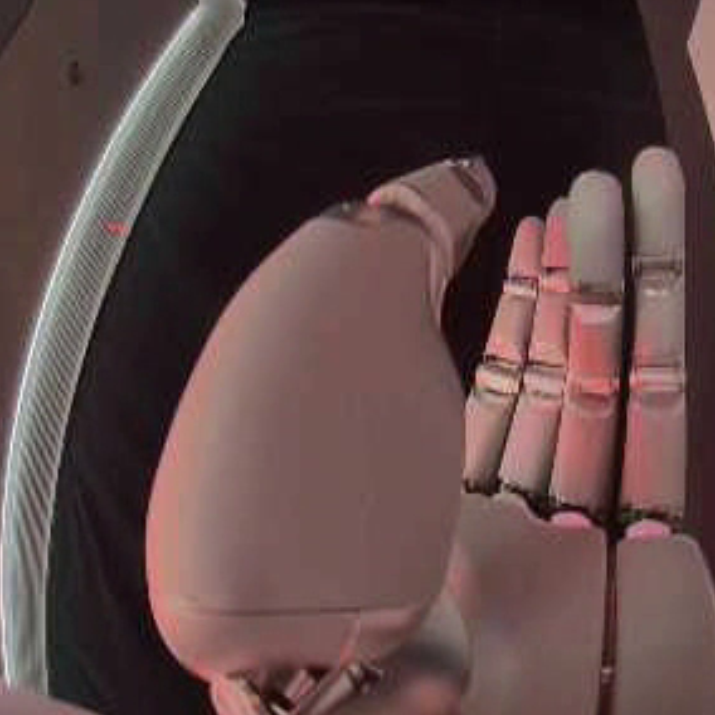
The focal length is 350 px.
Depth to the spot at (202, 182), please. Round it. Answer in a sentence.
The spot at (202, 182) appears at a camera distance of 1.2 meters.

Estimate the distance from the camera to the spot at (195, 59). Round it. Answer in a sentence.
Judging by eye, the spot at (195, 59) is 1.3 meters from the camera.

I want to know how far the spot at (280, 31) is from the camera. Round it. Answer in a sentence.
Relative to the camera, the spot at (280, 31) sits at a depth of 1.2 meters.

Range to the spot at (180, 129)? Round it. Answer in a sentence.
The depth of the spot at (180, 129) is 1.3 meters.

